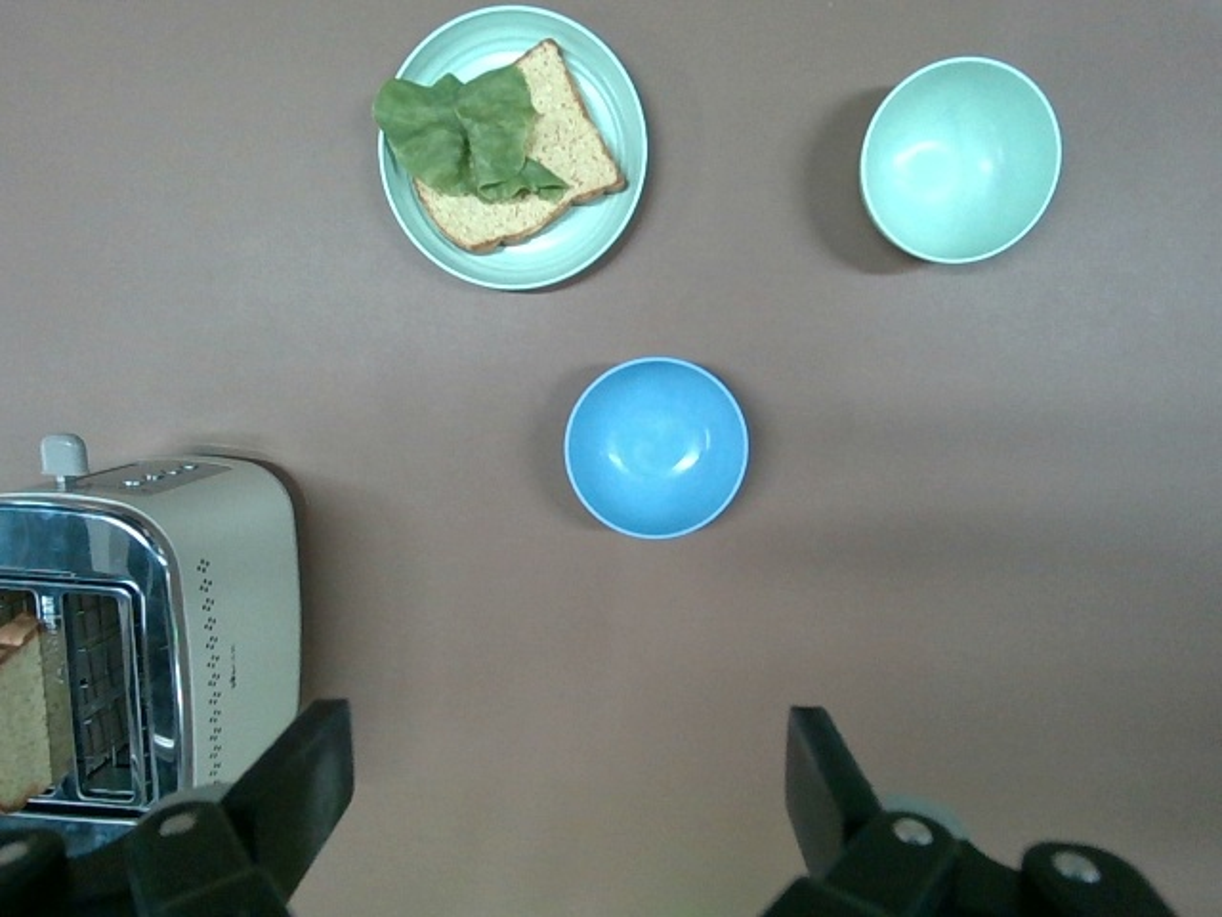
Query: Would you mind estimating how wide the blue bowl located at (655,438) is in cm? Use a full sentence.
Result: The blue bowl located at (655,438) is approximately 13.5 centimetres in width.
